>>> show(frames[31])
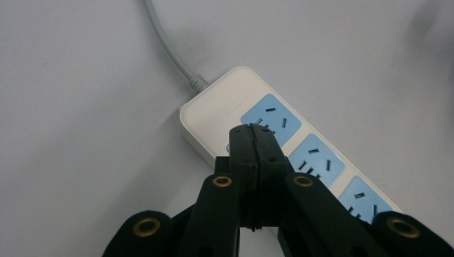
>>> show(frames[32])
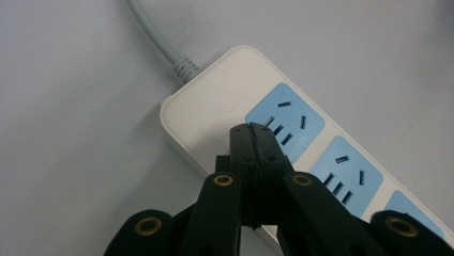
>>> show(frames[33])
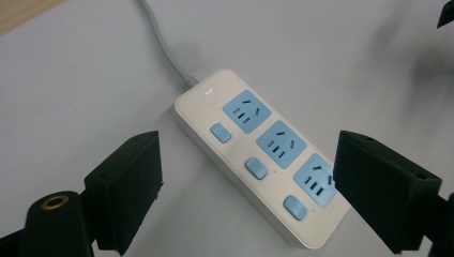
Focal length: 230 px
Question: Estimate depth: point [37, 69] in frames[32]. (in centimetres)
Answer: about 13.6 centimetres

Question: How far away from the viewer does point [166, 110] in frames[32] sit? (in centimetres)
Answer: about 11.5 centimetres

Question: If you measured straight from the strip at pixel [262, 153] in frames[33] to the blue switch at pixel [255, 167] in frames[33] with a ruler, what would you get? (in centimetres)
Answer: about 1.5 centimetres

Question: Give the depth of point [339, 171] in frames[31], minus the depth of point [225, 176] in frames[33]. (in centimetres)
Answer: -5.1 centimetres

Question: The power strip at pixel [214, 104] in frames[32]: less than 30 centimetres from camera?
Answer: yes

